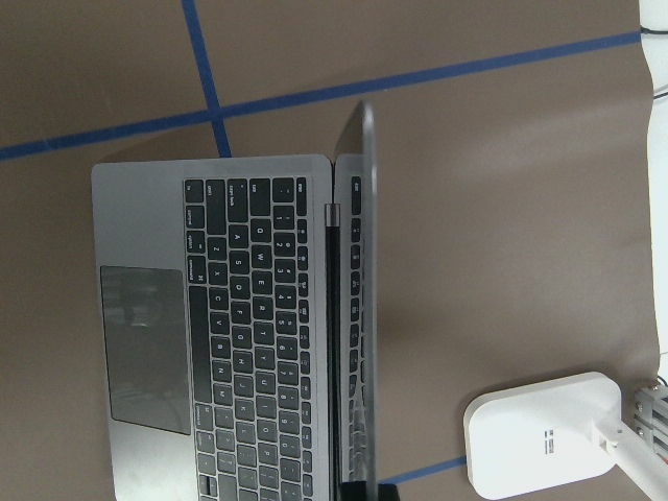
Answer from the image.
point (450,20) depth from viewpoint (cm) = 42
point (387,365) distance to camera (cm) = 48
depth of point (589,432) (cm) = 50
